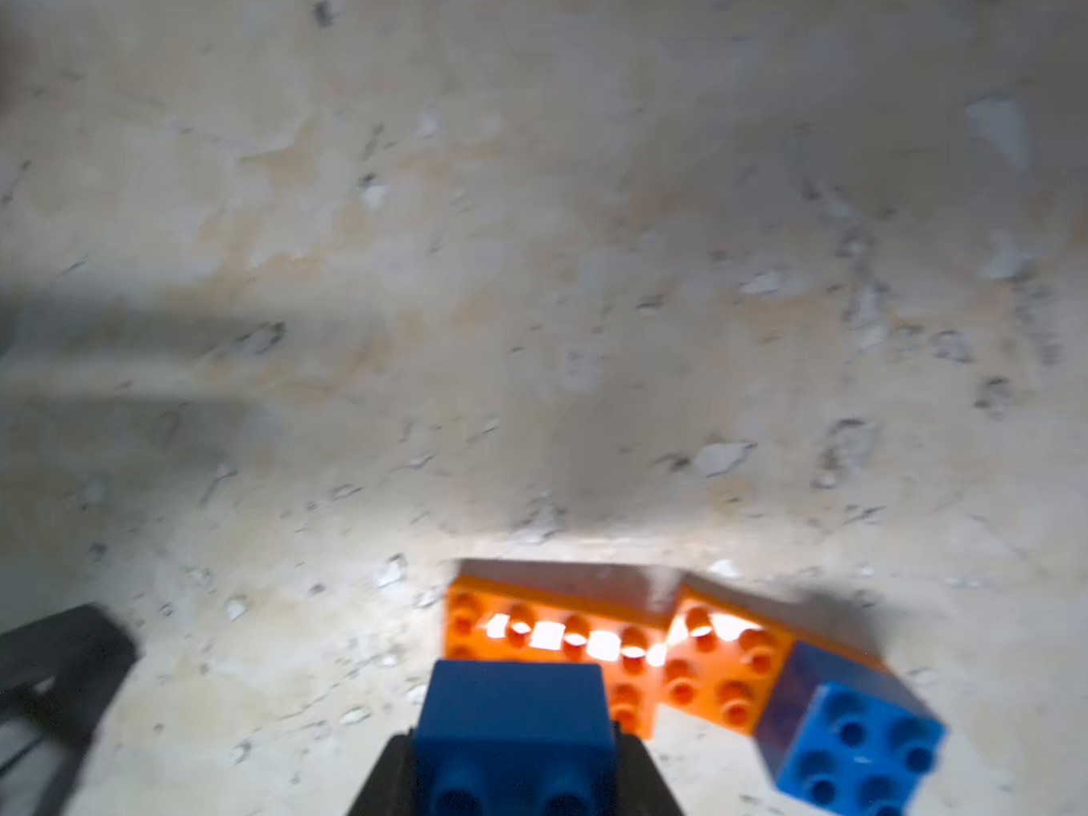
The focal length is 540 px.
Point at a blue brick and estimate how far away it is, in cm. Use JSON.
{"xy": [514, 731], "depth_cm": 8.0}
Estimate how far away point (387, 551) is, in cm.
17.0
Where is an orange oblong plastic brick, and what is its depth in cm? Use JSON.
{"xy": [509, 624], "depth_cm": 15.3}
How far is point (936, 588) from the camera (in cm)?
15.2
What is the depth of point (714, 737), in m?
0.167
